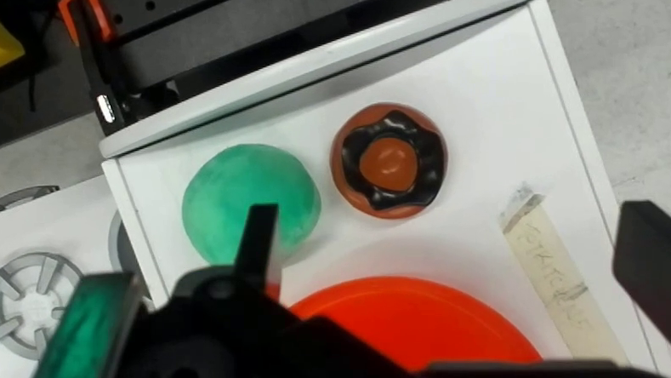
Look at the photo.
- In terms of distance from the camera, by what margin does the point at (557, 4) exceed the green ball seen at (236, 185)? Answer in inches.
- about 32.5 inches
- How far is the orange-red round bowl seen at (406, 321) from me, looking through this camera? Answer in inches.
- about 13.1 inches
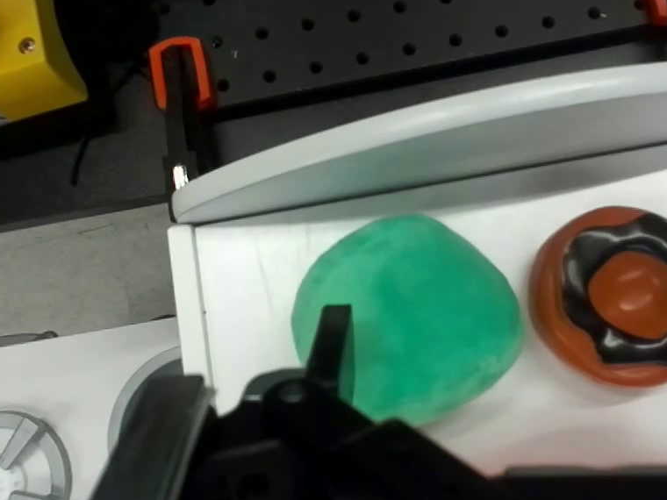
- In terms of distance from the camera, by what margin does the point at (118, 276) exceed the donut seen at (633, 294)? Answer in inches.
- about 37.2 inches
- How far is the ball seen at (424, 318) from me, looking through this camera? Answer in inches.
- about 6.6 inches
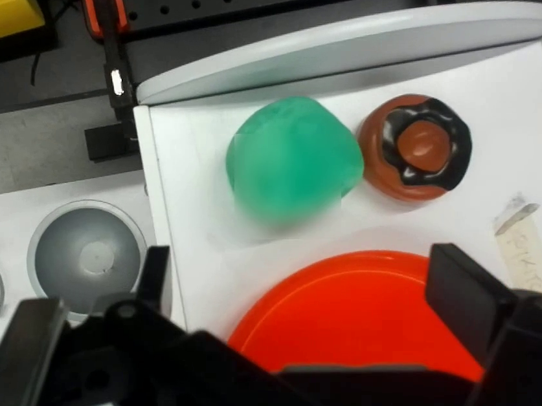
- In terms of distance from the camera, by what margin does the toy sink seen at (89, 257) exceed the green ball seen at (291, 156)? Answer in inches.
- about 17.1 inches
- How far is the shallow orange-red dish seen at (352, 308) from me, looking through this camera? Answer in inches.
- about 10.9 inches
